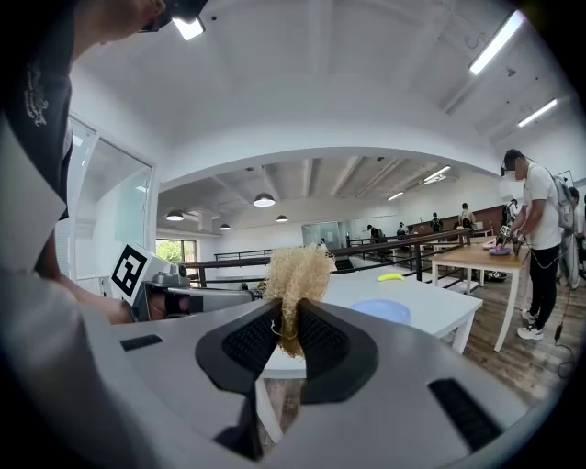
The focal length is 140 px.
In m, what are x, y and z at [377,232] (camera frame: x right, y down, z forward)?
(3.569, -0.065, 5.310)

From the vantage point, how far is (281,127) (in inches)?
61.14

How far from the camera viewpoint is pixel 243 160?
5.148 ft

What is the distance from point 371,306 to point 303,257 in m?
0.67

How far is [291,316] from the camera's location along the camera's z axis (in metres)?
0.10

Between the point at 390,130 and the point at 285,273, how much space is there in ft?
8.22

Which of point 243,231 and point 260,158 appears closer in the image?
point 260,158

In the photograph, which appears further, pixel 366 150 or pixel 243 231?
pixel 243 231

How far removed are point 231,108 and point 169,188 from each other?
5.313 ft

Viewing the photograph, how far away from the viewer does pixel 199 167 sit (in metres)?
1.58

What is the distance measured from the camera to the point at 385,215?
5461mm

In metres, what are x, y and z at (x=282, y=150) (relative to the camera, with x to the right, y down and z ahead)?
(-0.129, -1.028, 1.527)

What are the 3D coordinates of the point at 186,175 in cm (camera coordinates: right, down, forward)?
(-151.6, -83.4, 160.7)

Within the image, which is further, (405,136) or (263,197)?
(263,197)

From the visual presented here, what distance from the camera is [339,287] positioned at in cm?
93.0

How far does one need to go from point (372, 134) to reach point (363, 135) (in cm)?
15.3

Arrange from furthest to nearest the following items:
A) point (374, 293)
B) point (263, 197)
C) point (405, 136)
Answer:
point (263, 197)
point (405, 136)
point (374, 293)

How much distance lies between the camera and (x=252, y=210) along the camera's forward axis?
5.97 metres

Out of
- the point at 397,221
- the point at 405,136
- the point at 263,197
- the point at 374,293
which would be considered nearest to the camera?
the point at 374,293

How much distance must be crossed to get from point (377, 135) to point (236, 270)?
6.72 metres

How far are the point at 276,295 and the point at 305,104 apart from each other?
2422mm

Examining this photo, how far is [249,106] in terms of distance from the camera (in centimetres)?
157.4

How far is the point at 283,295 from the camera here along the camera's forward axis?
0.11 meters
